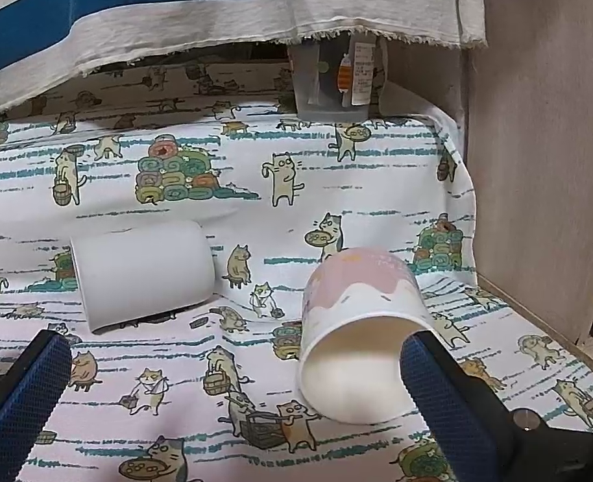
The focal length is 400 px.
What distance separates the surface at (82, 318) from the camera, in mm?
312 millimetres.

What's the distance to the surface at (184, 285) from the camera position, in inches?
12 inches.

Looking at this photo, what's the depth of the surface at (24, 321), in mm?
293 millimetres.

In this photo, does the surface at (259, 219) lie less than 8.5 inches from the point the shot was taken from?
Nope.

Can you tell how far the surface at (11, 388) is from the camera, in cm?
7 centimetres.

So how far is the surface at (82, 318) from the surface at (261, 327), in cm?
16 centimetres.

